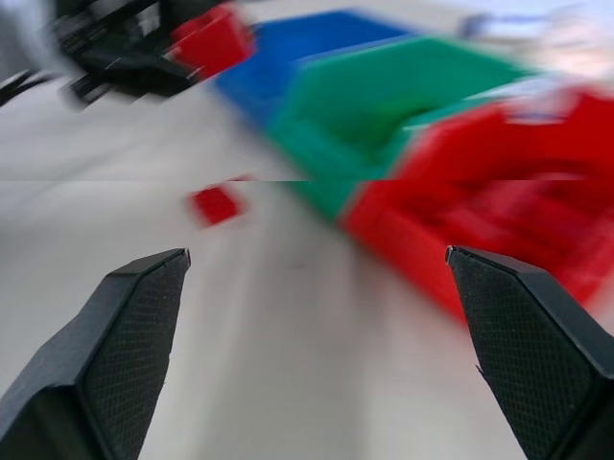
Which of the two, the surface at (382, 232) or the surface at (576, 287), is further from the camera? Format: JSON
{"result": "surface at (382, 232)"}

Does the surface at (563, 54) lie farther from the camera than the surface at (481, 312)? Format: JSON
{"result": true}

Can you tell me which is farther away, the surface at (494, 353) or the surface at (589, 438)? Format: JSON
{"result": "surface at (494, 353)"}

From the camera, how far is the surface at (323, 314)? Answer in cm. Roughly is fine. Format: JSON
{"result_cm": 22}

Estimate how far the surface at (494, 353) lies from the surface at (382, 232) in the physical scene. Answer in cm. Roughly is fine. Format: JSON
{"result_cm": 15}

